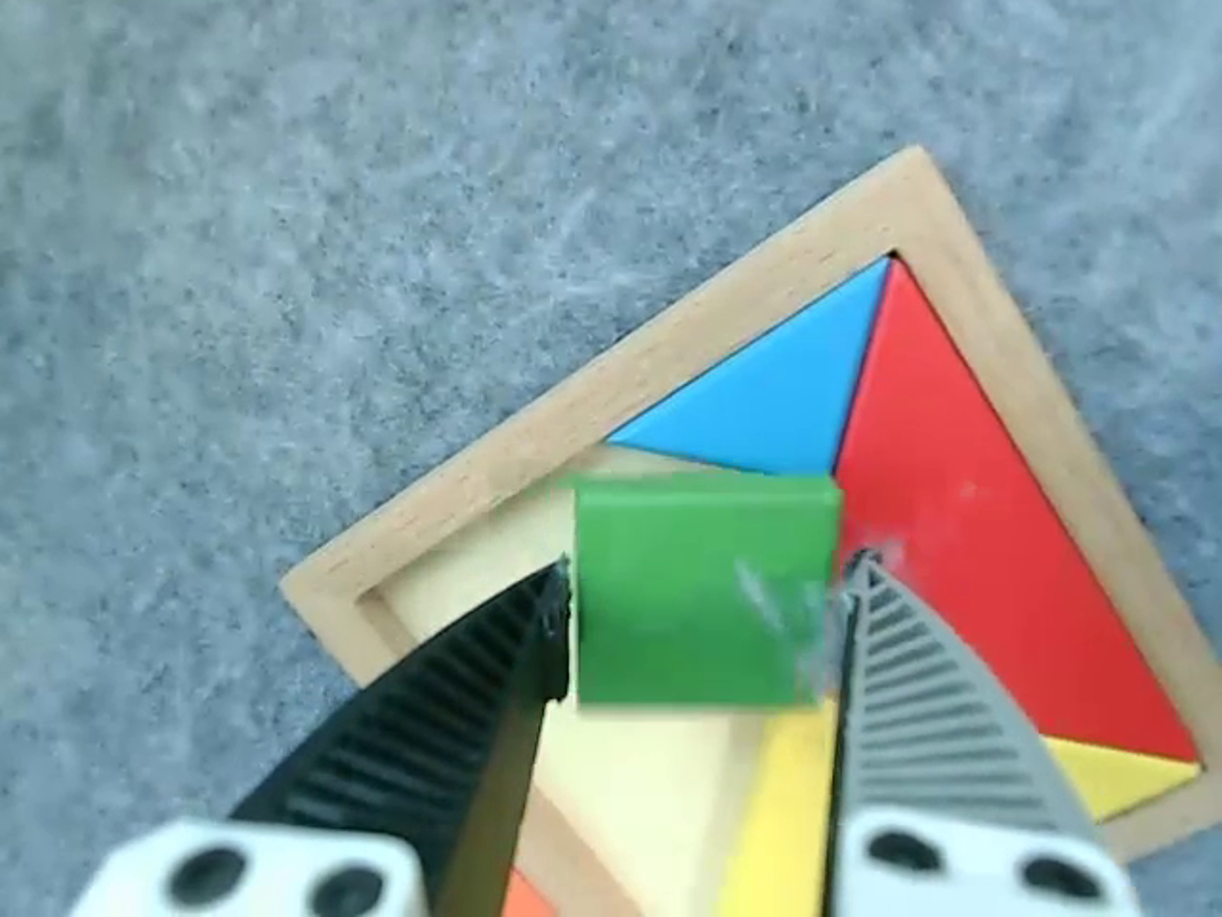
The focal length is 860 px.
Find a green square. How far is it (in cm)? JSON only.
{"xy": [701, 568], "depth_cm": 12.3}
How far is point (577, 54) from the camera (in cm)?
12.3
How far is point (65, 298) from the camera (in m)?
0.14
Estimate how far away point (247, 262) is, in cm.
13.7
